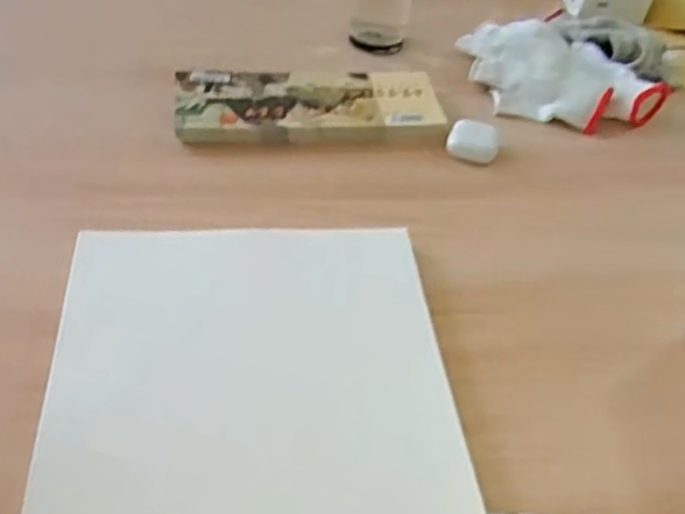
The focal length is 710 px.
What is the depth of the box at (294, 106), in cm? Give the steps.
Edges: (174, 106), (444, 108)
Actual size ~ 27.0 cm
Size in the image = sqrt((444 - 174)**2 + (108 - 106)**2) = 270 px
Depth = focal length * actual size / size in the image = 710 * 27.0 / 270 = 71.0 cm
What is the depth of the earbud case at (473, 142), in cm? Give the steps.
Edges: (445, 142), (501, 142)
Actual size ~ 5.4 cm
Size in the image = 501 - 445 = 56 px
Depth = focal length * actual size / size in the image = 710 * 5.4 / 56 = 68.5 cm
